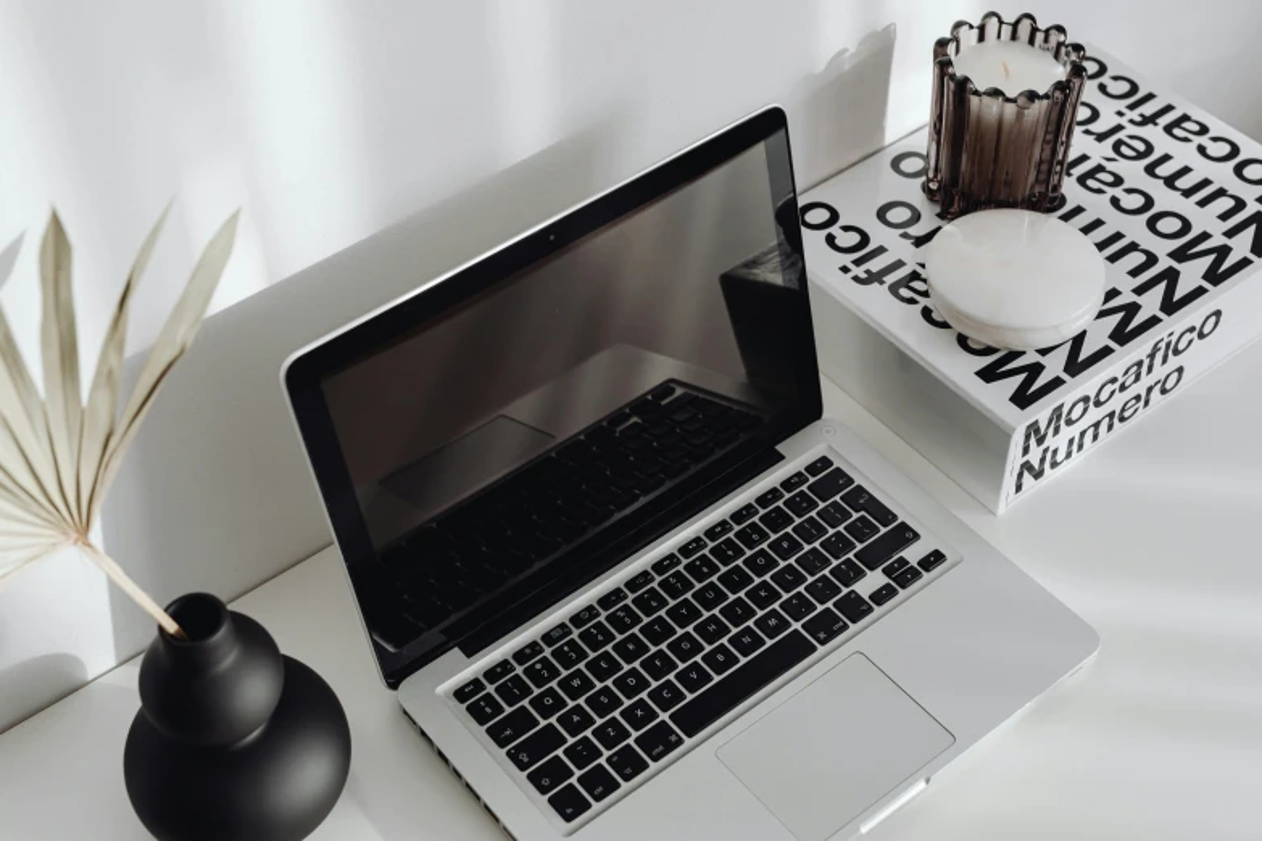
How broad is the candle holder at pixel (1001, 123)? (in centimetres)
8.3
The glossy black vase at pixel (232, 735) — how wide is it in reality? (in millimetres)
128
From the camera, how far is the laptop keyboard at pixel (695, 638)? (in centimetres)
117.2
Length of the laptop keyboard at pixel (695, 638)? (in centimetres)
25.0
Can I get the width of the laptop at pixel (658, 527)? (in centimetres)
30.2
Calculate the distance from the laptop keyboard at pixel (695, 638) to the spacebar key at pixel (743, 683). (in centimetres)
3.7
